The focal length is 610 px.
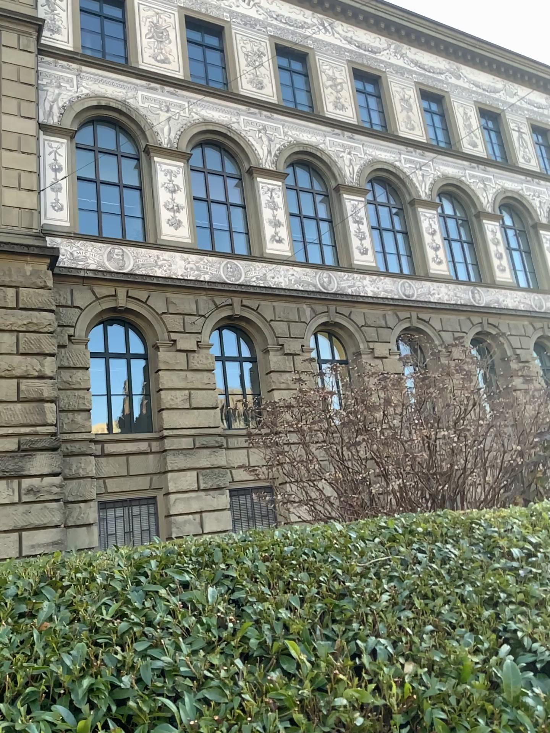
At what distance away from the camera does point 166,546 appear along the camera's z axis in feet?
6.82

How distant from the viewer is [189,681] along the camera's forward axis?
1308 millimetres

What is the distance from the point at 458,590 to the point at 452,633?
9.7 inches

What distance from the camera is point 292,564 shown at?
1.92 m

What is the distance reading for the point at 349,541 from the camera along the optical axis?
2.17 meters

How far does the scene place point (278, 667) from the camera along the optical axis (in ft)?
4.65

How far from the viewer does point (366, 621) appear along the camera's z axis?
5.40 ft

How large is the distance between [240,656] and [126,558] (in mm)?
581

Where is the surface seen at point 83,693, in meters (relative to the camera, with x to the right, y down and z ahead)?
(-0.39, 0.69, 1.26)

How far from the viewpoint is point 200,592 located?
5.51 ft

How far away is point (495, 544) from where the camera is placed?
2193mm

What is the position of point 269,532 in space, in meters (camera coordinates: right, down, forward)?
(-0.02, 0.65, 2.27)

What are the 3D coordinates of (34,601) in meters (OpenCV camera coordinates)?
(-0.60, 0.61, 1.53)

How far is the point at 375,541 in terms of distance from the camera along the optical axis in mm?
2182
